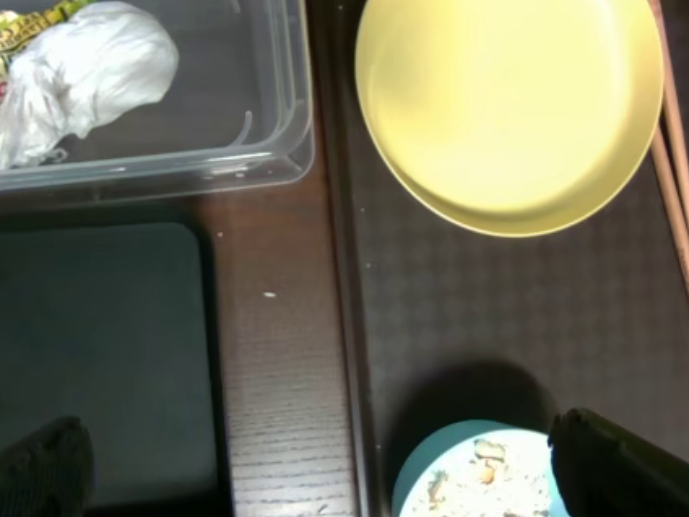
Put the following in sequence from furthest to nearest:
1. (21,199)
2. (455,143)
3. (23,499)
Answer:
(455,143) > (21,199) > (23,499)

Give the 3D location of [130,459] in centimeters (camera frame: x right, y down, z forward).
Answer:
(-11.9, 11.2, 28.8)

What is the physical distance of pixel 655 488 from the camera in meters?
0.066

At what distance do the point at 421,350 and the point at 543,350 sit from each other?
0.079 metres

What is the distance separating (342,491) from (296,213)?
0.167 metres

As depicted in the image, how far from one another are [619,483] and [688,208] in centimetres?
33.2

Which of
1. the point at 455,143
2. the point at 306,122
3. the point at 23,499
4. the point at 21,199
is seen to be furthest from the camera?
the point at 455,143

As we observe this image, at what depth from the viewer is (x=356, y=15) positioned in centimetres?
30.1

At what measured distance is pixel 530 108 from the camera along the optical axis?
0.321 metres

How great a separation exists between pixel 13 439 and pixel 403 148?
0.882 feet

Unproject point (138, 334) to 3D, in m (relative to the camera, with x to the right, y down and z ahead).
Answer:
(-0.114, 0.042, 0.286)

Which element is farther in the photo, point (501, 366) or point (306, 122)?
point (501, 366)

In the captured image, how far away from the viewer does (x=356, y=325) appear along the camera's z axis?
31.0 centimetres

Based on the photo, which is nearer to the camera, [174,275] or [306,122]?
[306,122]

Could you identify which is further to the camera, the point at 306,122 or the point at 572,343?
the point at 572,343

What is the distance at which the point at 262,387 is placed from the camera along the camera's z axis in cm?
30.2

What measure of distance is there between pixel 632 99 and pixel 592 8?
0.059m

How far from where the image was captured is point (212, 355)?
0.294 metres

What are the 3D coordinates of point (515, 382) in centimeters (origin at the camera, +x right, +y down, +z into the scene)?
(10.5, 7.7, 33.1)

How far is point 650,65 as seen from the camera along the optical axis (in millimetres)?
316

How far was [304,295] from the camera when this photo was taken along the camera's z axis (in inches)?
11.99

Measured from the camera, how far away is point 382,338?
313mm

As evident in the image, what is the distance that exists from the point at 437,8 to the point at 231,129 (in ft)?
0.453
